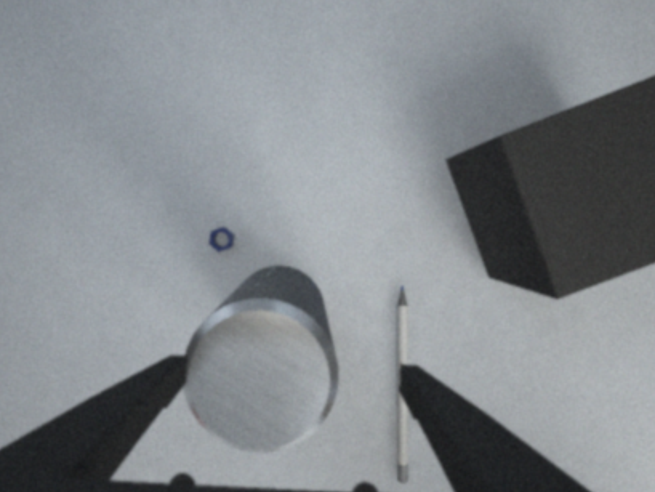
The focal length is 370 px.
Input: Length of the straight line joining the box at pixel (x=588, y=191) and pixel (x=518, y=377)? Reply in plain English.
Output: 15 centimetres or so.
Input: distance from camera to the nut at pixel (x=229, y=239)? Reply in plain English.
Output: The camera is 26 centimetres from the nut at pixel (x=229, y=239).
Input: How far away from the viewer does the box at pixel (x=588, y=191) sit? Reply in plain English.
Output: Roughly 20 centimetres.
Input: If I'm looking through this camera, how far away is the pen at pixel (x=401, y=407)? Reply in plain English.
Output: It's roughly 28 centimetres from the lens.
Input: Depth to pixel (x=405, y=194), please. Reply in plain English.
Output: That's 27 centimetres.
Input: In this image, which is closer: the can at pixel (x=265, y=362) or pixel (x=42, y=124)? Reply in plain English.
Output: That's the can at pixel (x=265, y=362).
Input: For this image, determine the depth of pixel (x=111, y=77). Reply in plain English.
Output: I'd say 25 centimetres.
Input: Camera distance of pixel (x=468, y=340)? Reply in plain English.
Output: The camera is 28 centimetres from pixel (x=468, y=340).
